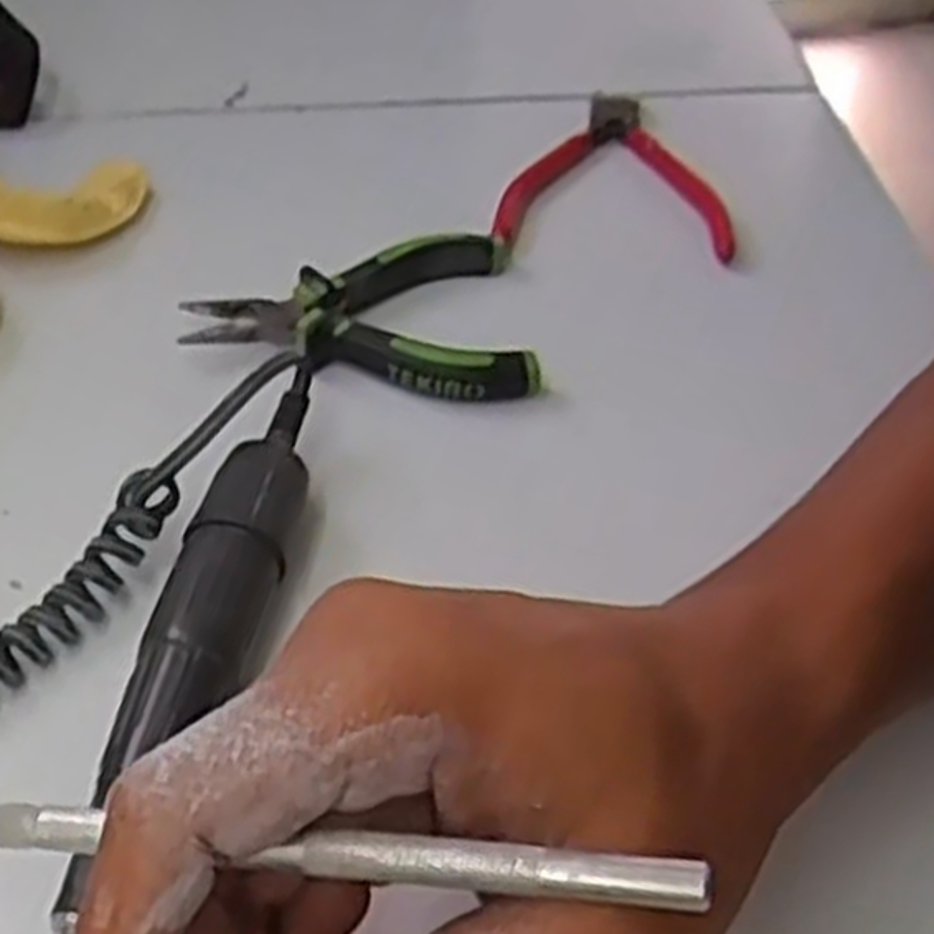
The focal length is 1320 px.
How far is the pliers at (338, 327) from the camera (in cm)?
44.0
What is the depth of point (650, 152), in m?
0.50
